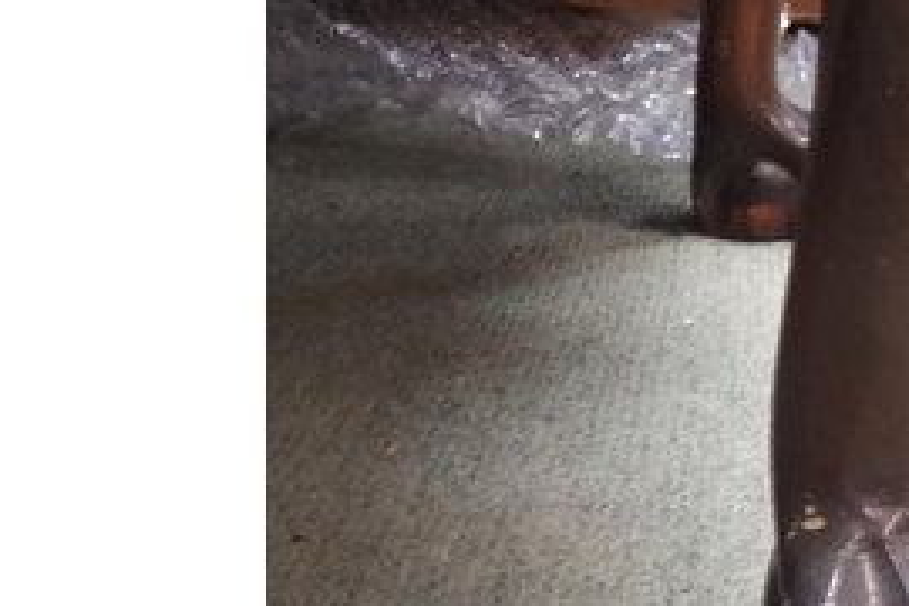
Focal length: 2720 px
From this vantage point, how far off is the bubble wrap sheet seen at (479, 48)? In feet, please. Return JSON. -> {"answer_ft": 5.7}
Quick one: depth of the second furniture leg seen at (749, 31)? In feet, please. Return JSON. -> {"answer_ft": 4.0}
